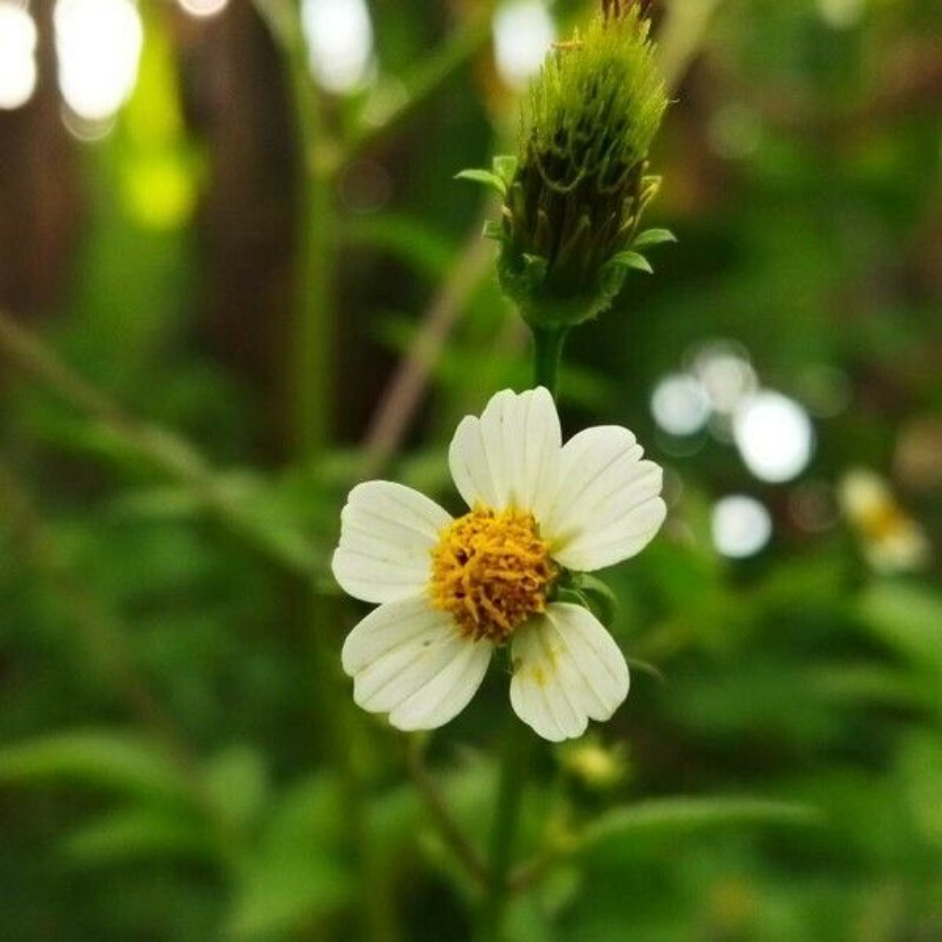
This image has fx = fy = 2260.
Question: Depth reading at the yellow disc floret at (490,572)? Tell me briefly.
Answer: Its depth is about 18.1 centimetres.

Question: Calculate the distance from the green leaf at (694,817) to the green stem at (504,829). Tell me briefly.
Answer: They're about 2.4 centimetres apart.

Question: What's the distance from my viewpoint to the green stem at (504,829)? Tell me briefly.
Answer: Maybe 19.4 centimetres.

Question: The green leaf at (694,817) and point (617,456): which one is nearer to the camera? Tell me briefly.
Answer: Point (617,456), it seems.

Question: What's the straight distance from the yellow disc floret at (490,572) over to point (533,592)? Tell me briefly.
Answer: Looks like 0.5 centimetres.

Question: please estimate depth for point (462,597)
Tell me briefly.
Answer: Looks like 18.4 centimetres.

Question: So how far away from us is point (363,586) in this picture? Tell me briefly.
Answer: Around 18.3 centimetres.

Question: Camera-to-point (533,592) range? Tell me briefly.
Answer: It's 18.3 centimetres away.

